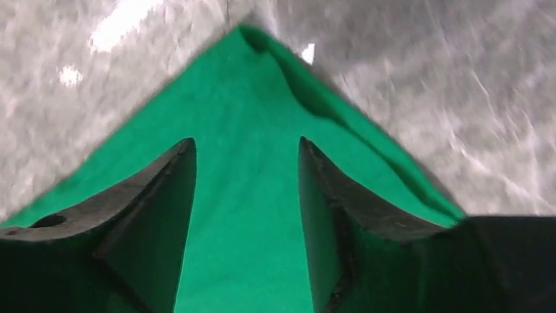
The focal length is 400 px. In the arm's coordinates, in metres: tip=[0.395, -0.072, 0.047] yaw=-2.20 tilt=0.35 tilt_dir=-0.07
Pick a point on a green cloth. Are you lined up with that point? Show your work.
Green cloth: pixel (247, 98)
Where the gripper would land: (263, 99)
Offset right in the image ≈ -0.007 m
Offset up in the image ≈ 0.000 m
Image right, in the arm's axes = (cos(yaw), sin(yaw)) = (cos(-2.20), sin(-2.20)) = (-0.589, -0.808)
Image up, in the arm's axes = (-sin(yaw), cos(yaw)) = (0.808, -0.589)
Move = offset right × image right + offset up × image up = -0.007 × (-0.589, -0.808) + 0.000 × (0.808, -0.589) = (0.004, 0.006) m
Target = tip + move = (0.395, -0.072) + (0.004, 0.006) = (0.399, -0.066) m
Length of the move = √(0.004² + 0.006²) = 0.007 m
Lined up (within 0.02 m)? 0.007 < 0.02, so yes
